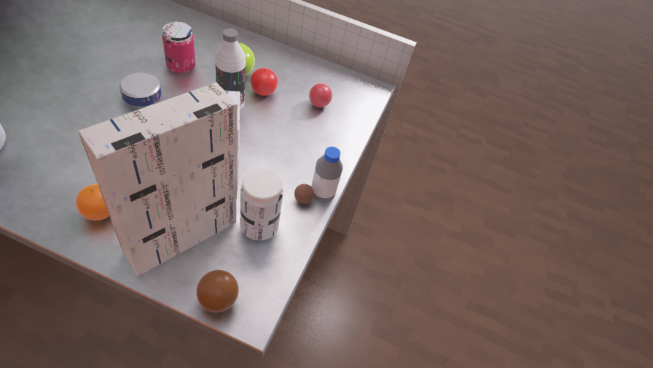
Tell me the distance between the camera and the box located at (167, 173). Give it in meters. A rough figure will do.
about 0.6m
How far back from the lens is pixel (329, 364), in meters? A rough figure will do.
about 1.5m
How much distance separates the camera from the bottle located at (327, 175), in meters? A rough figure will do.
about 0.8m
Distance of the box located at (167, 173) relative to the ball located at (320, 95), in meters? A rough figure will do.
about 0.5m
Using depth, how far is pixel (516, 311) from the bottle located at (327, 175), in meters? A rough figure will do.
about 1.2m
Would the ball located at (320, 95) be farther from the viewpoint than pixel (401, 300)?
no
